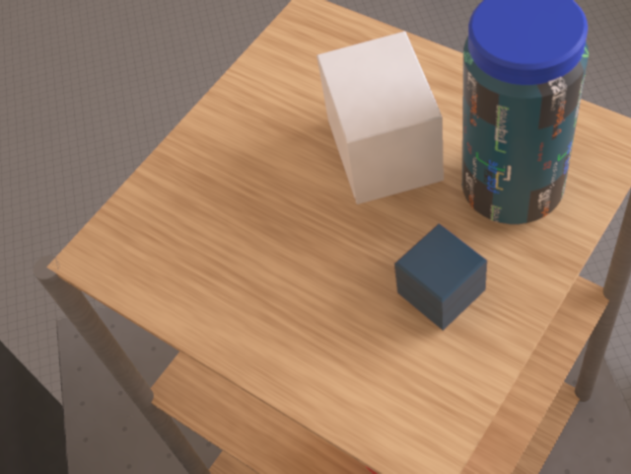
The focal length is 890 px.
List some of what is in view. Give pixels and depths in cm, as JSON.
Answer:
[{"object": "box", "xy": [383, 117], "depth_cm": 53.1}, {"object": "jar", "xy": [521, 105], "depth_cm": 45.6}, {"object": "block", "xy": [441, 276], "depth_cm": 49.8}]

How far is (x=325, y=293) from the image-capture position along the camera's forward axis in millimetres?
545

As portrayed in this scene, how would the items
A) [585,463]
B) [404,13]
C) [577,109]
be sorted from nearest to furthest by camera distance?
[577,109] < [585,463] < [404,13]

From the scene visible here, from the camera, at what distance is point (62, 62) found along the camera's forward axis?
2534 millimetres

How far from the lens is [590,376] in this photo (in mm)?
884

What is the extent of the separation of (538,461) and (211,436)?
36.2 centimetres

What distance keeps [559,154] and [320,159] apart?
0.169 meters

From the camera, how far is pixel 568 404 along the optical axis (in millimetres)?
933

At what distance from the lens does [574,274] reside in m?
0.530

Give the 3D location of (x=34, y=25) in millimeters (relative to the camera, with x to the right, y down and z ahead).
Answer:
(-827, -622, 2636)

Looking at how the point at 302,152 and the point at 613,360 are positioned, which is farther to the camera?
the point at 613,360

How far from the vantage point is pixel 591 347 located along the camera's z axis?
837 millimetres

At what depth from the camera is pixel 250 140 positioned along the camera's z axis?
61.9 cm

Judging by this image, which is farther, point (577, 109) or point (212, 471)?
point (212, 471)

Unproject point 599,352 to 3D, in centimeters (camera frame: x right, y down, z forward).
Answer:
(26.9, 10.9, 83.6)

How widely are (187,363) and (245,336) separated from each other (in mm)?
253

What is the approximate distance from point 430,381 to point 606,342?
1.238ft

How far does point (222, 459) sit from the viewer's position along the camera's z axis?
95.1cm
